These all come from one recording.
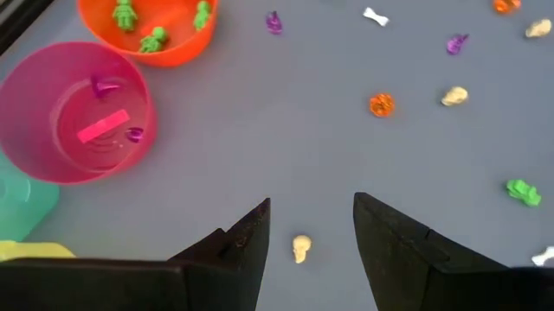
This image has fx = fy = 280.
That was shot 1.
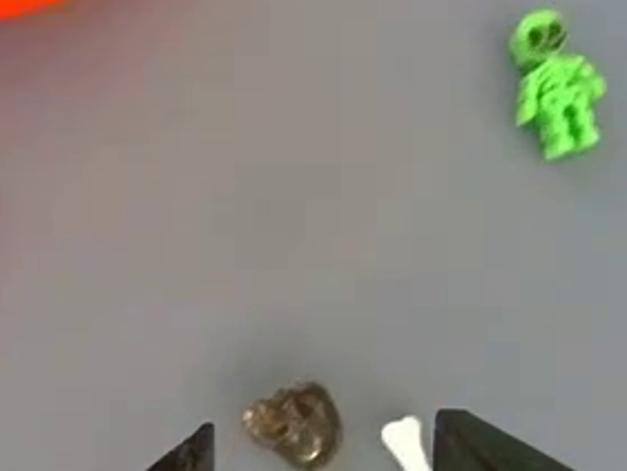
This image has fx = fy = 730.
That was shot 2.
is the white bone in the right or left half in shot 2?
right
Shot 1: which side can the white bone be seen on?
right
